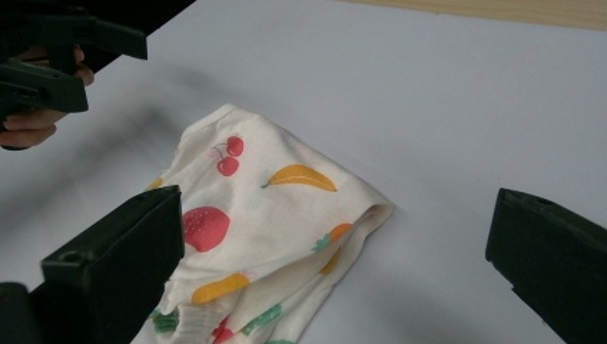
What is the distance between the camera and pixel <244, 321>?
Answer: Looks like 164 millimeters.
Is it the case that pixel <559, 68> is closer to the camera than pixel <219, 265>? True or false?
Answer: false
camera to pixel <448, 242> distance pls
Answer: Estimated at 163 millimeters.
Distance of pixel <460, 72> from the lens?
Answer: The camera is 235 millimeters from pixel <460, 72>.
I need the actual distance from pixel <477, 255> to pixel <448, 242>, not the on-screen one.
Answer: approx 14 millimeters
How far from the camera would you say pixel <477, 255> is?
Answer: Around 155 millimeters.
